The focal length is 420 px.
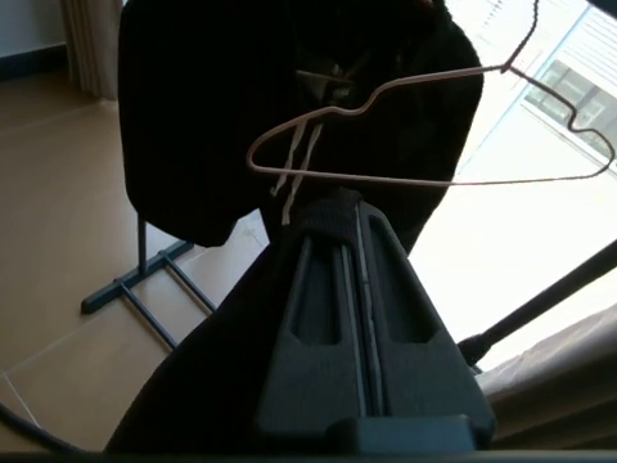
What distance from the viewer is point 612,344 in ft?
2.255

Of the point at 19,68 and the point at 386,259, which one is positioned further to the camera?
the point at 19,68

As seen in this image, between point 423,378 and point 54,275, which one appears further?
point 54,275

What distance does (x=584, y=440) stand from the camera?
79.6 cm

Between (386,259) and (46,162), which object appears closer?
(386,259)

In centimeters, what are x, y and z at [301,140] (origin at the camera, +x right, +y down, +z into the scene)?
(-0.9, -11.2, 51.5)

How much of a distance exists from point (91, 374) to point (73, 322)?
0.164 metres

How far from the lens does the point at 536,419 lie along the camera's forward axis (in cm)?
87.3

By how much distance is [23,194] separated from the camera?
1354mm

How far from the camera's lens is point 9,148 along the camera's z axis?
1435 mm

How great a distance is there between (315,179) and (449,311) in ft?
3.091

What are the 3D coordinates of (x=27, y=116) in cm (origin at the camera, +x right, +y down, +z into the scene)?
(-103.3, -42.4, 153.5)

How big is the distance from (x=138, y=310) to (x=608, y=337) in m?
1.160

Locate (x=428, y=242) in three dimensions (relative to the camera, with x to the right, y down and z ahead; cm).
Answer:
(37.4, 3.3, 129.5)

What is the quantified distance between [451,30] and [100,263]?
1211mm

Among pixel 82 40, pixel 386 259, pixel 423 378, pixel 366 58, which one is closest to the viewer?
pixel 423 378

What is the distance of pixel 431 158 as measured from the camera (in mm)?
567

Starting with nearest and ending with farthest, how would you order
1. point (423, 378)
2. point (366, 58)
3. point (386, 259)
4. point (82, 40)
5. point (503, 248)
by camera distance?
point (423, 378) → point (386, 259) → point (366, 58) → point (503, 248) → point (82, 40)

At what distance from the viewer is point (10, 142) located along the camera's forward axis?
4.771 ft

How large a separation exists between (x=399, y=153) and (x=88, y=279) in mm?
1082

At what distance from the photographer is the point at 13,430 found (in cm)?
100.4

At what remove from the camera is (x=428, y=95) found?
50.4 centimetres

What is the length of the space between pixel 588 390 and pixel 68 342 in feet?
4.061
